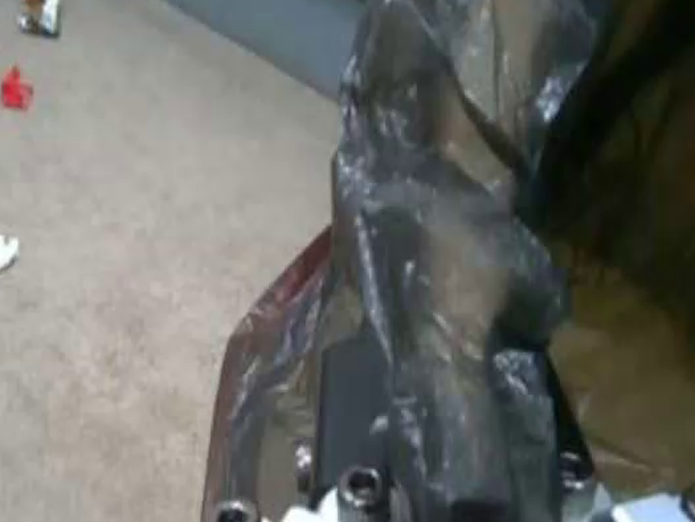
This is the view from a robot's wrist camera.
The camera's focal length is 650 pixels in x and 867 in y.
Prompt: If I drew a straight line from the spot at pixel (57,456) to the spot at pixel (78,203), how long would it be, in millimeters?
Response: 395 millimeters

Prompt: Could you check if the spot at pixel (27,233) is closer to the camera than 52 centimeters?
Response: no

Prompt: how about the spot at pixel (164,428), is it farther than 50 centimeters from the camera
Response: yes

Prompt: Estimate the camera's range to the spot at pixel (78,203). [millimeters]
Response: 946 millimeters

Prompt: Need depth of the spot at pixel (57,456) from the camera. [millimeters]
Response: 627 millimeters

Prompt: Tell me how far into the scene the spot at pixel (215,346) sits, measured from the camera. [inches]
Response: 30.3 inches

